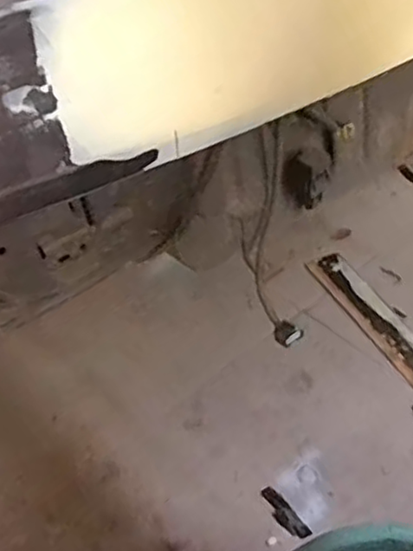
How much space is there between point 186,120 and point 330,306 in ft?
2.59

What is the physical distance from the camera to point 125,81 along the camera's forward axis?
34.7 centimetres

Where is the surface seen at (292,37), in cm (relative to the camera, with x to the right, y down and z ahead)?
(4.9, -13.6, 38.5)

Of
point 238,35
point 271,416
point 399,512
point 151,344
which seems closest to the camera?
point 238,35

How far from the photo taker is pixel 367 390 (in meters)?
1.00

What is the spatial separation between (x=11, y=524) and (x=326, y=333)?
53.4 centimetres

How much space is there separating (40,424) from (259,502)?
13.80 inches

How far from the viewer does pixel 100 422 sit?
3.328ft

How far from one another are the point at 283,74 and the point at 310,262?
82.9 cm

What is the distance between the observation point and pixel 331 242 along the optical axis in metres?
1.26

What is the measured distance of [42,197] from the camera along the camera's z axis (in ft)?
1.22

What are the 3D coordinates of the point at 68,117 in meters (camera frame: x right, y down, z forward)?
(-0.067, -0.078, 0.344)

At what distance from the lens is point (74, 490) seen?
3.076ft

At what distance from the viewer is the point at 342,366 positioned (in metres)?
1.03

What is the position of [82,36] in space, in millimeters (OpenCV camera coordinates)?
(-57, -111, 325)

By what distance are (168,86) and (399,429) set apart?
0.73 metres

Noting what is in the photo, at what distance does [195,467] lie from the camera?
0.94 m

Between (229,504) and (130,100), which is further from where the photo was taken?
(229,504)

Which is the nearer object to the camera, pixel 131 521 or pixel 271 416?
pixel 131 521

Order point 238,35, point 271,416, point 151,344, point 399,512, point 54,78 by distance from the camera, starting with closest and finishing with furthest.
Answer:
1. point 54,78
2. point 238,35
3. point 399,512
4. point 271,416
5. point 151,344

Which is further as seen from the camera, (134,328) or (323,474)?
(134,328)

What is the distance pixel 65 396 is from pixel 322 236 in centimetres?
55.0

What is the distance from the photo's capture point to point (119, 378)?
1069 mm
